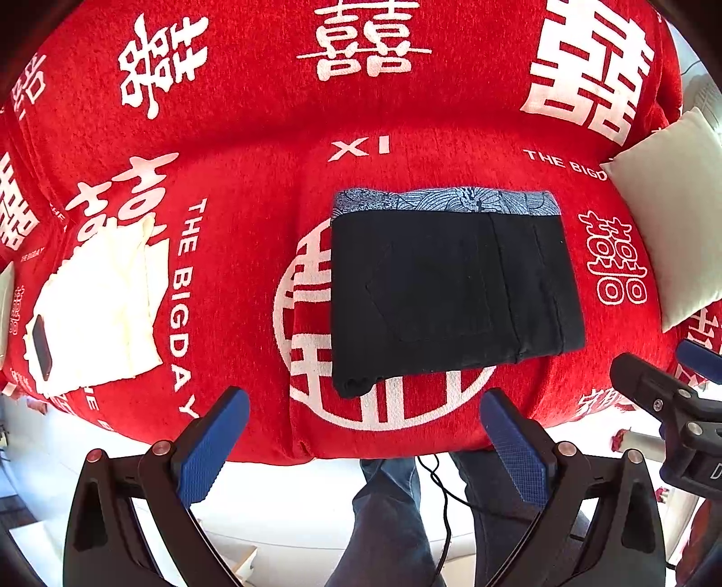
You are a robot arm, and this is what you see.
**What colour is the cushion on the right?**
The cushion on the right is a pale cream or off-white colour.

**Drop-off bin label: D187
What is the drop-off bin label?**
The drop-off bin label is D187.

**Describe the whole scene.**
A sofa draped in a red cover with white Chinese characters and lettering fills most of the view, with a folded dark cloth lying in the middle. A pale cloth with a dark phone-like object on it is on the left, and a light cushion is on the right. Gripper jaws with blue pads and a person's legs in jeans are visible along the bottom.

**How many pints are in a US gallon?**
Eight pints

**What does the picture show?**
The picture shows a folded black cloth on a red-covered sofa, seen from above with robot-style grippers in the foreground.

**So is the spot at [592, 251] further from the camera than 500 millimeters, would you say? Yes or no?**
No

